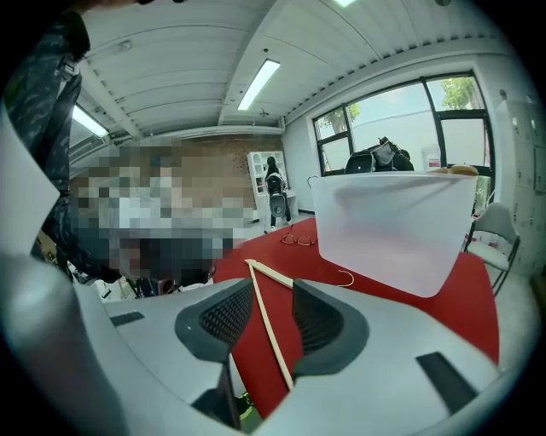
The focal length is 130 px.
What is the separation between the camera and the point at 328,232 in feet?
1.117

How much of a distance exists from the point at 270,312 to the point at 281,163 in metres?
4.094

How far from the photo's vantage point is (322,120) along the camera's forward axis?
2775 millimetres

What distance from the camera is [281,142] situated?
12.921ft

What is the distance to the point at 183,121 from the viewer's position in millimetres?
2338

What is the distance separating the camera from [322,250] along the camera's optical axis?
382mm

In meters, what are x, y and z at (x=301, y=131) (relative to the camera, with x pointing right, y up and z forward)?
(0.847, 2.395, 3.151)

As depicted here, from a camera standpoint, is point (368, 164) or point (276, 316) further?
point (368, 164)

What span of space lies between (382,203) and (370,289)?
0.632ft

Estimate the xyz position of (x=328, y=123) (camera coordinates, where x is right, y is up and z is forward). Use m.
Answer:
(1.444, 2.408, 2.697)

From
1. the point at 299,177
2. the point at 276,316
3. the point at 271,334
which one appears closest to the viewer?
the point at 271,334

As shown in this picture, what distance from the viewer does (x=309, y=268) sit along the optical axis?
357mm

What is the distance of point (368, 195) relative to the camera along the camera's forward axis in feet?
0.750

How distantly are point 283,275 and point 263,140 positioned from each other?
13.712 feet

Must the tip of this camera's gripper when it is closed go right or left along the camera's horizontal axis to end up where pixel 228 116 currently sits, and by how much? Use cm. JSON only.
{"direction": "left", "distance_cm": 108.7}

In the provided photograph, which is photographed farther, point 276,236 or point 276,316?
point 276,236

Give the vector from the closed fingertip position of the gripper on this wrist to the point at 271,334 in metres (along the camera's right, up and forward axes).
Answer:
(0.008, -0.157, 0.081)

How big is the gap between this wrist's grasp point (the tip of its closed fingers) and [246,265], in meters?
0.355

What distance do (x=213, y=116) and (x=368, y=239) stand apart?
12.496ft

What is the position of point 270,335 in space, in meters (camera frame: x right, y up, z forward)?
(-0.002, -0.211, 0.186)

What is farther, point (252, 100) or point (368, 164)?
point (252, 100)

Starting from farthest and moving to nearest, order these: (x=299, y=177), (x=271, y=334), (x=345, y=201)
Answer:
(x=299, y=177)
(x=345, y=201)
(x=271, y=334)

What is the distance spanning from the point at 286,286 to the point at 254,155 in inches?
141.93

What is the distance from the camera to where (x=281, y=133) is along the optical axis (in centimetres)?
364.2

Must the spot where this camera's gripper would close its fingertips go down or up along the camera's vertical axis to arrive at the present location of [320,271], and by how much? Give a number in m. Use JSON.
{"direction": "down", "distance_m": 0.097}

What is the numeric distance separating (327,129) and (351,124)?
2.270ft

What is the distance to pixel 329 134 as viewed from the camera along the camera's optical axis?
2.786 m
